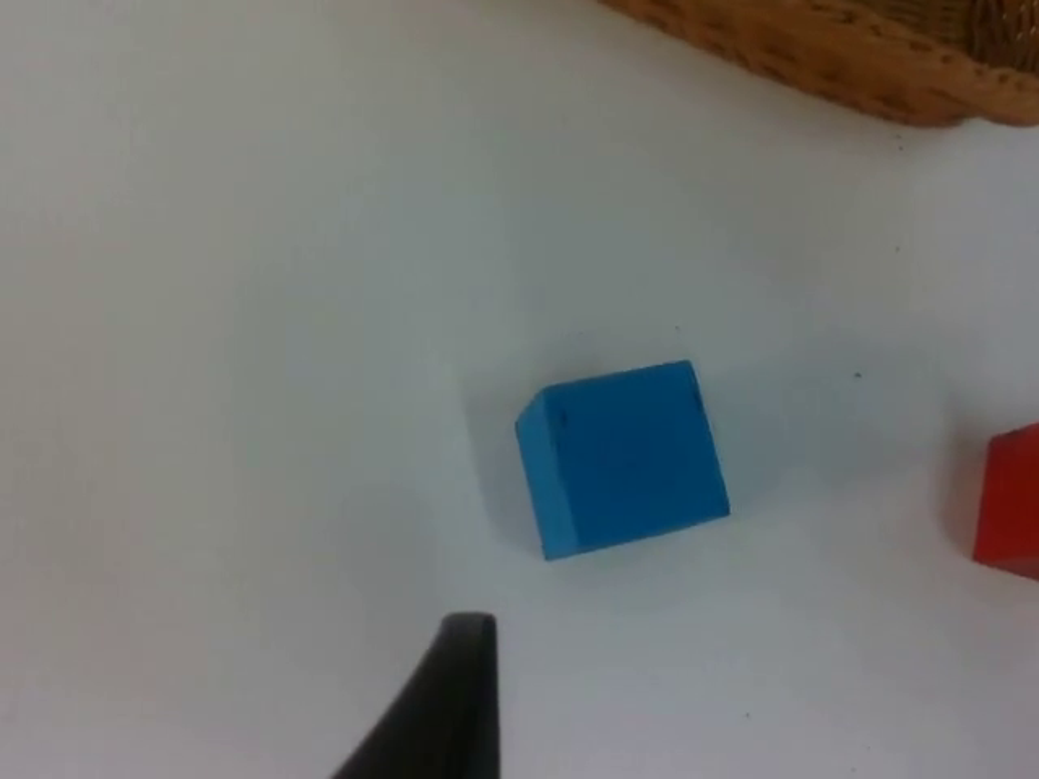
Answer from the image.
width across the blue cube near (622, 469) = 63 mm
the basket near (926, 64) observed depth = 331 mm
the blue cube near (622, 469) camera depth = 292 mm
